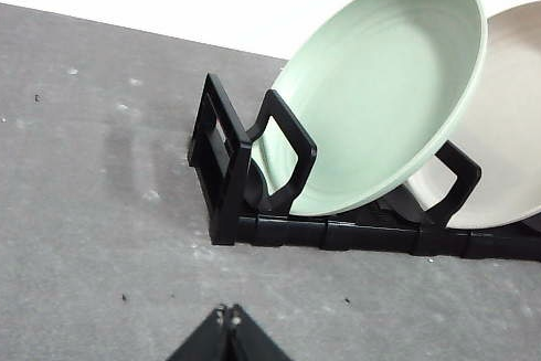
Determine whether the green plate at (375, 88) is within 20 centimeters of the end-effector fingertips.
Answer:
No
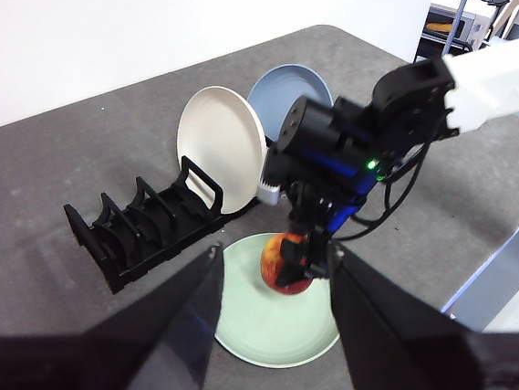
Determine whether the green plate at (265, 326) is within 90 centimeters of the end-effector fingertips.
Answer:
Yes
